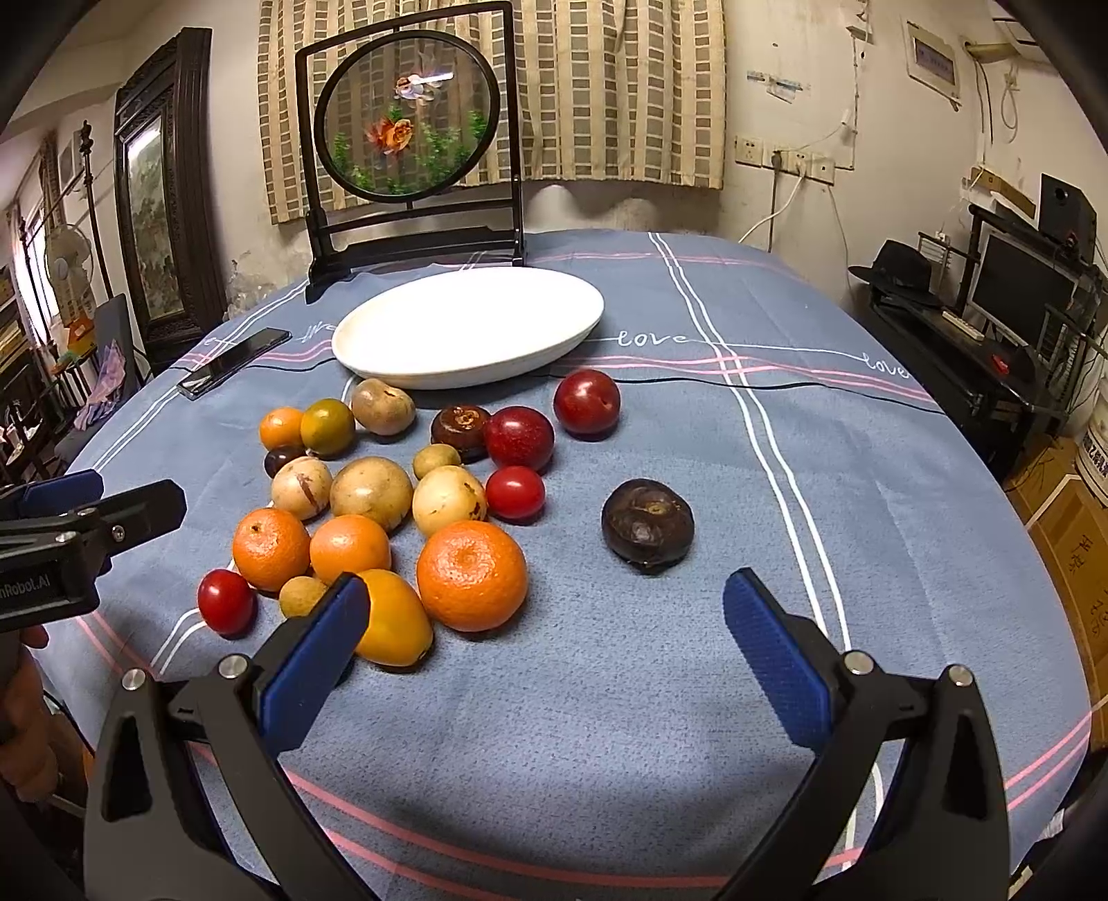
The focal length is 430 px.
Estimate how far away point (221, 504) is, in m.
0.223
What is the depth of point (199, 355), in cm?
42.3
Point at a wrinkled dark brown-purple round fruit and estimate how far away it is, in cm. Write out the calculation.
Pixel: (648, 527)
Edge pixels: (609, 497), (687, 552)
Apparent size = √((687 − 609)² + (552 − 497)²) = 95 px
True size ≈ 4.4 cm
Depth = focal length × true size / apparent size = 430 × 4.4 / 95 = 19.9 cm
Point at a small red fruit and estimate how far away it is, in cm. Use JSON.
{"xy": [225, 595], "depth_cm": 15.0}
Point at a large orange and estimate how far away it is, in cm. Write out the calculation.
Pixel: (471, 570)
Edge pixels: (416, 576), (527, 576)
Apparent size = 527 − 416 = 111 px
True size ≈ 4.3 cm
Depth = focal length × true size / apparent size = 430 × 4.3 / 111 = 16.7 cm
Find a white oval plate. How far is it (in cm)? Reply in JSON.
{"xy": [467, 326], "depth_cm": 40.4}
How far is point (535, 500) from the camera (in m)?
0.209
